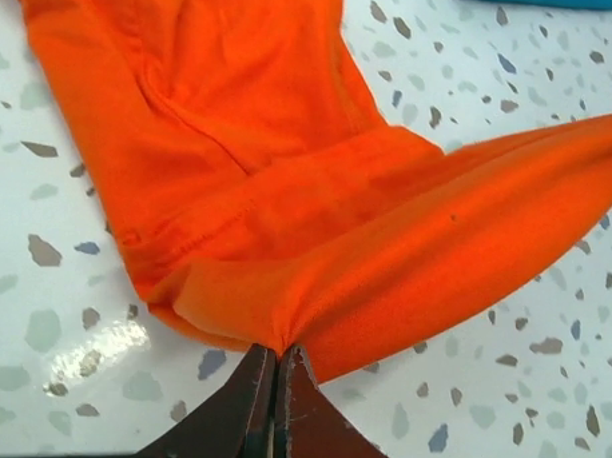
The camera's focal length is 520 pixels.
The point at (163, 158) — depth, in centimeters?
28.4

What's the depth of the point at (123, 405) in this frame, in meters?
0.252

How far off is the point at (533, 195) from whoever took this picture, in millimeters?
183

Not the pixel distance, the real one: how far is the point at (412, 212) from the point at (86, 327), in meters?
0.181

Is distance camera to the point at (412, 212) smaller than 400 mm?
yes

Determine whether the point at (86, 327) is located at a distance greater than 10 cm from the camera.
yes

